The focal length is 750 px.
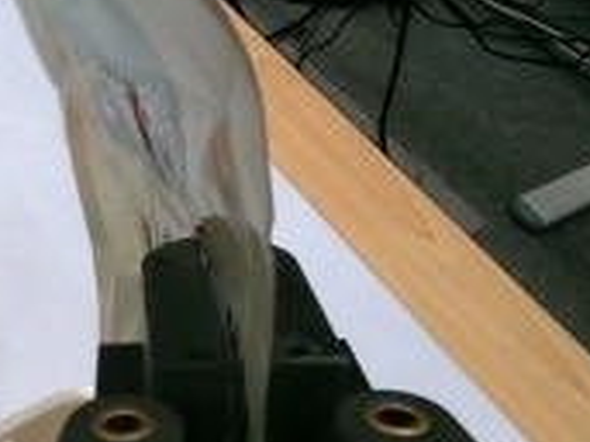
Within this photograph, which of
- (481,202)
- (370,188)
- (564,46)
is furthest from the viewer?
(564,46)

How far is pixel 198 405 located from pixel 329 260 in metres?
0.247

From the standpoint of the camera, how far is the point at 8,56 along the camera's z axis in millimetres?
337

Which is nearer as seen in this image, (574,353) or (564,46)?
(574,353)

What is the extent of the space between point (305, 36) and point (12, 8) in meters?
1.263

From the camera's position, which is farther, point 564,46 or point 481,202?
point 564,46

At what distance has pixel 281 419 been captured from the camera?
7.5 centimetres

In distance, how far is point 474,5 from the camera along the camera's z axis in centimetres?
184.2

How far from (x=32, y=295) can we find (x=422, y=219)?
19.3 centimetres

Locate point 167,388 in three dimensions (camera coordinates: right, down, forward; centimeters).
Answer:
(-1.3, 1.7, 7.4)

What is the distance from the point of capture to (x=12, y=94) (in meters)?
0.323

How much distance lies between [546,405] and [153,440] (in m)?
0.284

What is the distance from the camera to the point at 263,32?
155.2cm

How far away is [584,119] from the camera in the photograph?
1670 mm

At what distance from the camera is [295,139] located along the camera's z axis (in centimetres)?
38.0

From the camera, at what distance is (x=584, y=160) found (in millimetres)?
1580

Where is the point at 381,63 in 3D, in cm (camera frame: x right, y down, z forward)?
(16.5, -31.9, 160.0)
